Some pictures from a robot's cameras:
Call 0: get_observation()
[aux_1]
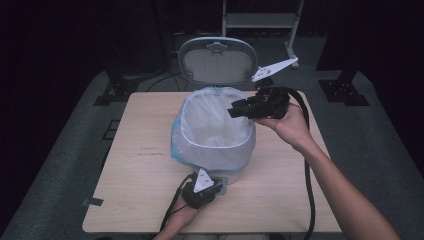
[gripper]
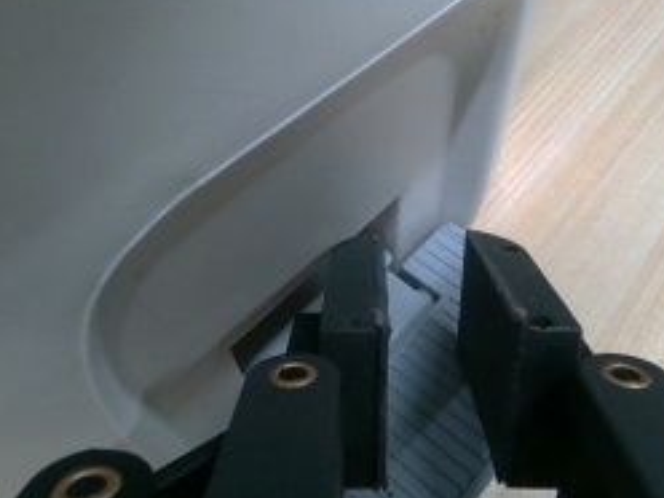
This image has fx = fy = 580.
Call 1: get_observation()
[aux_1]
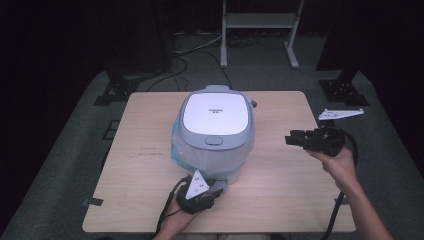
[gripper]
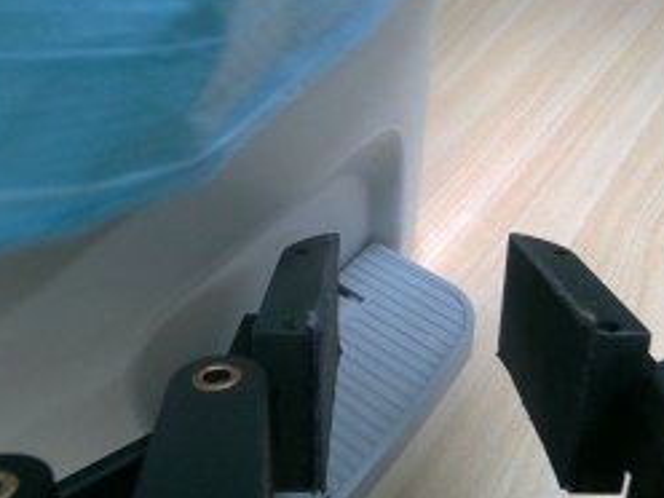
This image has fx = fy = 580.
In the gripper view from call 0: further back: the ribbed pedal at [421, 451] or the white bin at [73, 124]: The ribbed pedal.
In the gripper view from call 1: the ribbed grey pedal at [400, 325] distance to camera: 138 mm.
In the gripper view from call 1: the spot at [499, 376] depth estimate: 158 mm.
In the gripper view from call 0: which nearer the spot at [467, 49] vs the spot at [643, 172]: The spot at [467, 49].
